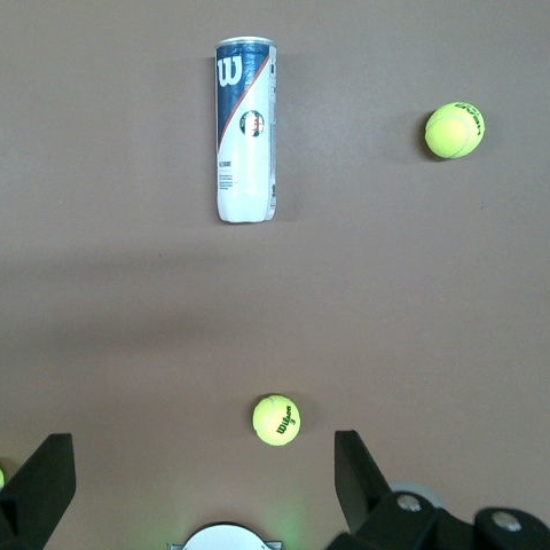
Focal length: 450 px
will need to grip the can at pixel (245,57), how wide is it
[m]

Maybe 0.068 m.

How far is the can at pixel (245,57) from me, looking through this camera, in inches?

It's 19.7 in away.

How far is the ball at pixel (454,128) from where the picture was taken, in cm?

That's 52.8 cm.

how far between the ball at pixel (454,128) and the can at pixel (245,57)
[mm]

The distance is about 262 mm.

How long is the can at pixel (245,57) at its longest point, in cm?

Probably 20.8 cm.

